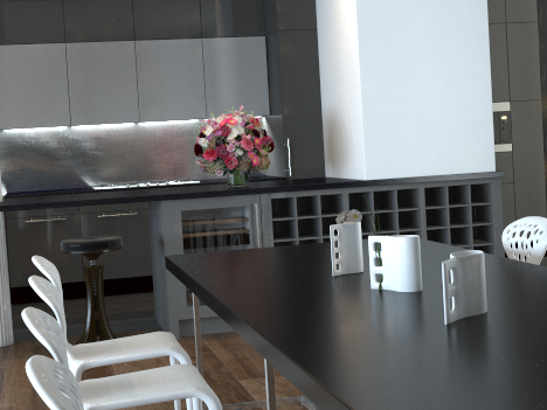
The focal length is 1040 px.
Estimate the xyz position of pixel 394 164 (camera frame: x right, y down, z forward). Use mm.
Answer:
(808, -273, 6901)

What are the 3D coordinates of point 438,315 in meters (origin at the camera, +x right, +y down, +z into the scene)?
(0.45, 0.30, 2.84)

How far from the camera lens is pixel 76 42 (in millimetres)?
9042

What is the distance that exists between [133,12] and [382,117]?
3181 mm

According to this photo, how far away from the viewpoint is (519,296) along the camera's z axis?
3088 mm

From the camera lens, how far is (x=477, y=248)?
24.4 ft

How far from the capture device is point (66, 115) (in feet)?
29.6

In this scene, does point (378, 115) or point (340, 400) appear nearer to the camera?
point (340, 400)

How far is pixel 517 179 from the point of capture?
954 cm

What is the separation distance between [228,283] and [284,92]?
17.8ft

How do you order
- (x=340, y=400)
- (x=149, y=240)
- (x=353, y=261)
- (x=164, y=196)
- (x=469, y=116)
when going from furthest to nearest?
1. (x=149, y=240)
2. (x=469, y=116)
3. (x=164, y=196)
4. (x=353, y=261)
5. (x=340, y=400)

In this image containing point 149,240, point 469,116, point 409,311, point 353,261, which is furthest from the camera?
point 149,240

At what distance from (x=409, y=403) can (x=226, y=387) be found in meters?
3.42

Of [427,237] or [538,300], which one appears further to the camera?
[427,237]

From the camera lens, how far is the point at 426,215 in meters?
7.33

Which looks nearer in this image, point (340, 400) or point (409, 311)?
point (340, 400)

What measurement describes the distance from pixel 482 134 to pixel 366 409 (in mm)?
5323

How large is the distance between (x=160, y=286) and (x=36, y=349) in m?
0.93

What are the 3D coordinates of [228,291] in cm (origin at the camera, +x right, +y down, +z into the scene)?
(-15, 29, 355)

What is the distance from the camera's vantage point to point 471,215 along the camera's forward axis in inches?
279

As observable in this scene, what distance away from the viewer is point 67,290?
8.72 meters

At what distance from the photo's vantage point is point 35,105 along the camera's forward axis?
8978mm

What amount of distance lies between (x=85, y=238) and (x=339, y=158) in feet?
6.44
